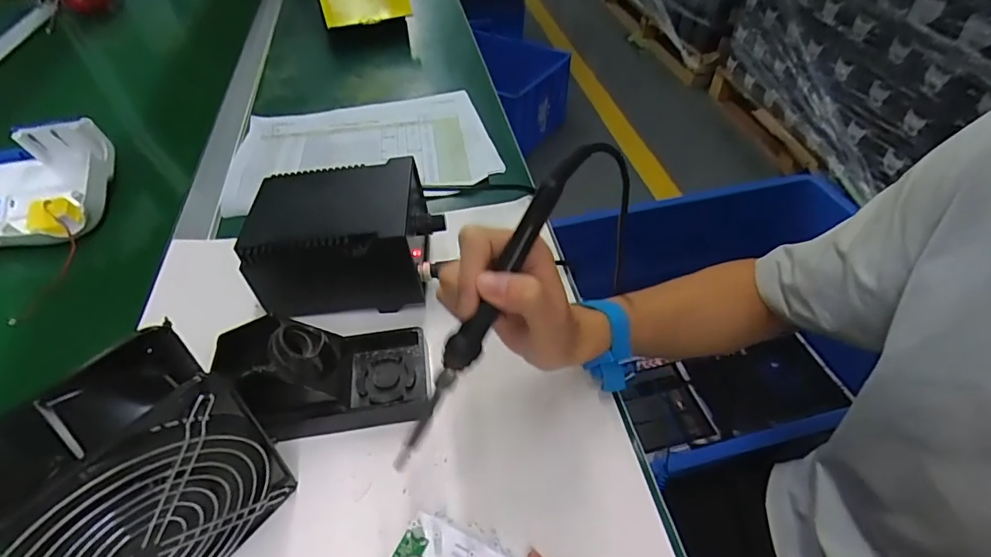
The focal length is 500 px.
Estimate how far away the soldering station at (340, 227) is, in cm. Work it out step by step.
Opposite edges: (240, 230), (444, 229)
True size: about 18.8 cm
Size in pixels = sqrt((444 - 240)^2 + (230 - 229)^2) = 204 px
Distance from the camera = focal length * true size / size in pixels = 500 * 18.8 / 204 = 46.1 cm
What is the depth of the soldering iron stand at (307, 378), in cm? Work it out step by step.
Opposite edges: (211, 370), (430, 386)
True size: about 16.2 cm
Size in pixels = sqrt((430 - 211)^2 + (386 - 370)^2) = 220 px
Distance from the camera = focal length * true size / size in pixels = 500 * 16.2 / 220 = 36.8 cm
